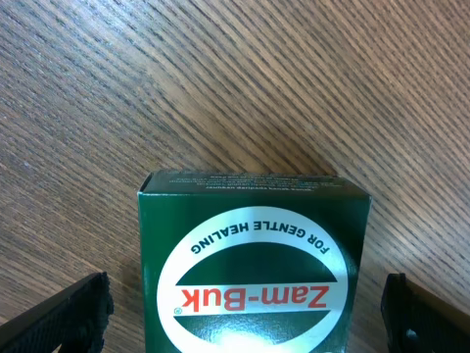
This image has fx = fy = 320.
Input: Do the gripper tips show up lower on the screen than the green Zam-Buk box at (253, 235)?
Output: yes
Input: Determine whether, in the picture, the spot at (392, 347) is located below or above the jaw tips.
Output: below
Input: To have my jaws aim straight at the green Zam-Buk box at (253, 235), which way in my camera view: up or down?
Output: up
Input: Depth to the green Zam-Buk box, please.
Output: approximately 3 inches
